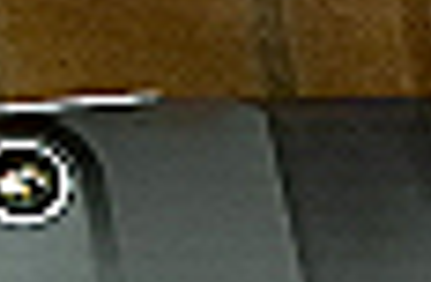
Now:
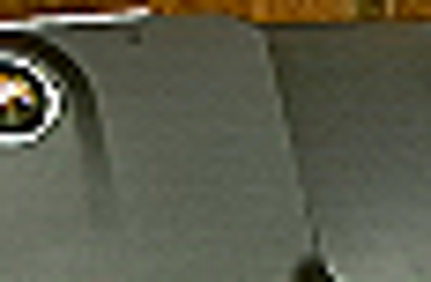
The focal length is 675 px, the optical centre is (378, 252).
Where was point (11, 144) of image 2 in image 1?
[23, 225]
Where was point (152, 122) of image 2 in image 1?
[159, 202]
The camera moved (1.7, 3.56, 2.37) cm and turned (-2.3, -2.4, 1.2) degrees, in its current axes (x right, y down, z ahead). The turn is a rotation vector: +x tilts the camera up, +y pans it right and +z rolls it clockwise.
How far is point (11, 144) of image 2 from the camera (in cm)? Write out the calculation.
In image 1: (23, 225)
Lens distortion: small
With the camera's turn undone = (23, 225) rotated by (2.3, 2.4, -1.2) degrees = (57, 206)
Disparity in y = 206 - 144 = 62 px
Pixels from centre = 206 - 252 = -46 px
Depth = (focal length × move down - pixels from centre × move ahead) / disparity = (675 × 3.56 - (-46) × 2.37) / 62 = (2403 - (-109.02)) / 62 = 2512.02 / 62 = 40.5 cm
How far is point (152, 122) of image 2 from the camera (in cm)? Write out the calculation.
In image 1: (159, 202)
Lens distortion: small
With the camera's turn undone = (159, 202) rotated by (2.3, 2.4, -1.2) degrees = (188, 180)
Disparity in y = 180 - 122 = 58 px
Pixels from centre = 180 - 252 = -72 px
Depth = (focal length × move down - pixels from centre × move ahead) / disparity = (675 × 3.56 - (-72) × 2.37) / 58 = (2403 - (-170.64)) / 58 = 2573.64 / 58 = 44.4 cm
